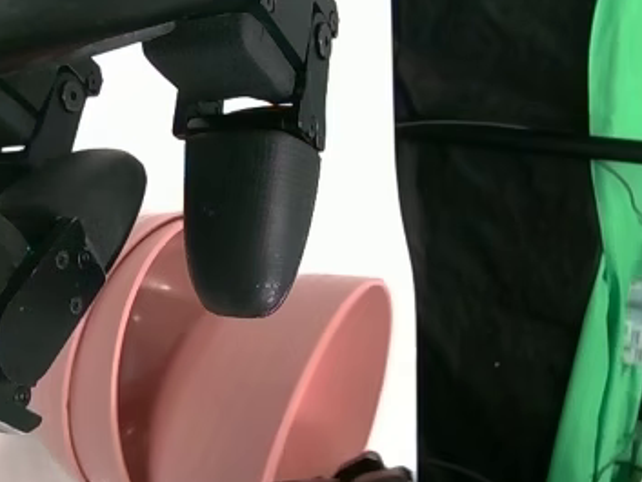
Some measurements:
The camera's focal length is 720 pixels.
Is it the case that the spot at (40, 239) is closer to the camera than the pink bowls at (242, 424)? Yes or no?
yes

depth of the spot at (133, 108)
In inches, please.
Roughly 12.5in from the viewpoint.

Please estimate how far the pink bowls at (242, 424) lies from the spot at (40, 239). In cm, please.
About 11.6cm.

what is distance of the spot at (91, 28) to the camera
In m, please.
It's 0.073m away.

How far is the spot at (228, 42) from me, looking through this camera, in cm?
Approximately 11.5cm.

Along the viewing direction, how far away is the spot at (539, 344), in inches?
Close to 36.0in.

